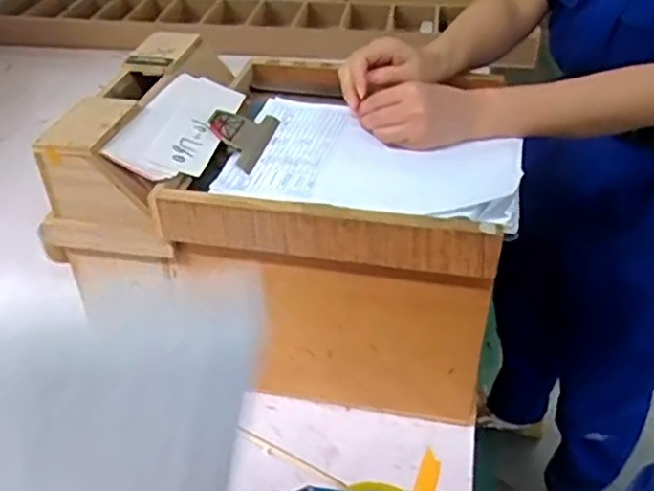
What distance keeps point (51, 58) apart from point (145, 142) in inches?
40.12

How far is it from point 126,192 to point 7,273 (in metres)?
0.479

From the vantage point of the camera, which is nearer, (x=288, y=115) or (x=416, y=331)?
(x=416, y=331)

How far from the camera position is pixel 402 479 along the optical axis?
0.709 metres

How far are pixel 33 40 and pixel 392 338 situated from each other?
4.211ft

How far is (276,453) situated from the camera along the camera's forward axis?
73.3 centimetres

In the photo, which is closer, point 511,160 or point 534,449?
point 511,160

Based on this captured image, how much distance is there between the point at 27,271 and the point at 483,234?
73.7 cm

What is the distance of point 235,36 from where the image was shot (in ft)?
4.990

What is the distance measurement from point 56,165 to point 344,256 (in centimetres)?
29.1

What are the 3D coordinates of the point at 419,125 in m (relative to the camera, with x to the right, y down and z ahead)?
(0.097, -0.125, 0.701)

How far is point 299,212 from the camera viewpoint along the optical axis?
1.988ft

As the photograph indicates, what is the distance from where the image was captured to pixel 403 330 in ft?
2.287

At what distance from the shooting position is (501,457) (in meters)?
1.650

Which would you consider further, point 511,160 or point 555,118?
point 555,118

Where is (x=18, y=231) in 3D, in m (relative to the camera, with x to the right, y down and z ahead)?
(-0.502, -0.023, 1.085)

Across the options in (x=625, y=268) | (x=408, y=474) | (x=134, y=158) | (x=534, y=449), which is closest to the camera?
(x=134, y=158)

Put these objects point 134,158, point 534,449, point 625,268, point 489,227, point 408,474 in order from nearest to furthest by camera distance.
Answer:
point 489,227 → point 134,158 → point 408,474 → point 625,268 → point 534,449

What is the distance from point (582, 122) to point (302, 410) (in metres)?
0.462

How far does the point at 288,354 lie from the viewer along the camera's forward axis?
0.750 meters

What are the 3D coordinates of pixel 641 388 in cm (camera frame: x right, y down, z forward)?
(56.3, 25.5, 119.8)

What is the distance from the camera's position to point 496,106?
0.733 meters

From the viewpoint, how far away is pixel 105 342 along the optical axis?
0.771 metres
